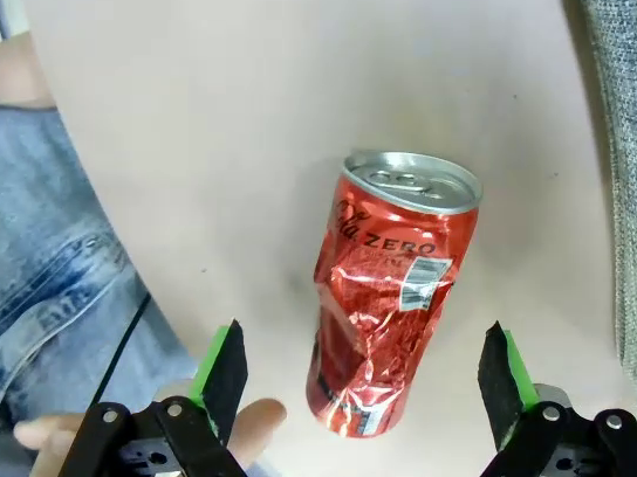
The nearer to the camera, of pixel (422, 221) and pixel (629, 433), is pixel (629, 433).
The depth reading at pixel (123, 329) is 0.288 m.
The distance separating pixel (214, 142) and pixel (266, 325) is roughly 0.104 m.
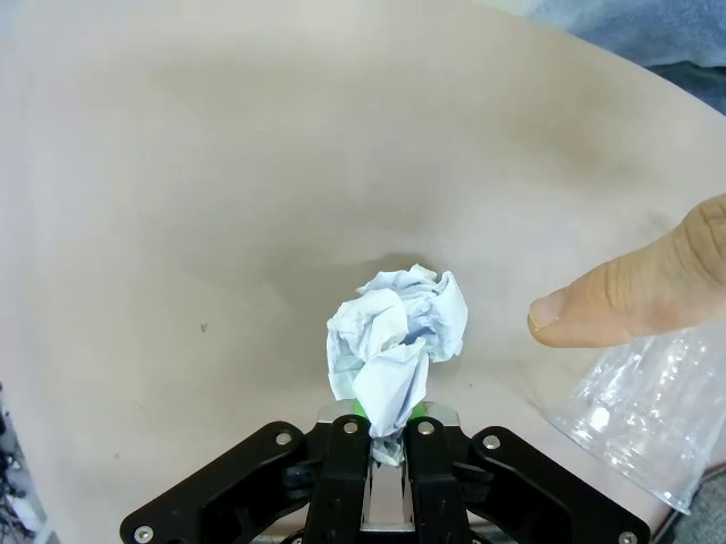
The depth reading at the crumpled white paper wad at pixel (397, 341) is 0.135 m.
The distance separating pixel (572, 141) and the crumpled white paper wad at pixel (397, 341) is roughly 0.111 m.
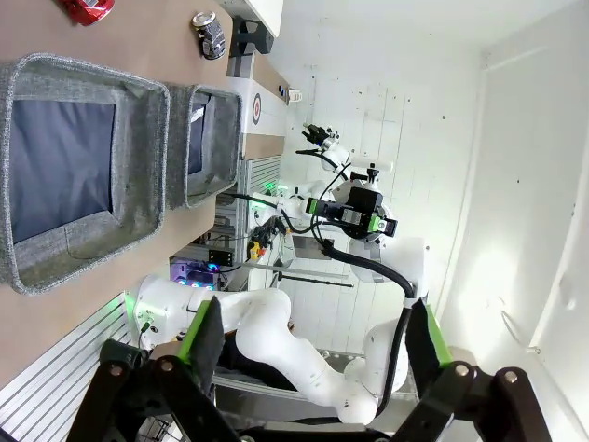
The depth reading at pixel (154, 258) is 0.630 m.
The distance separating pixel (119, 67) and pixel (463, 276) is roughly 3.379 m.
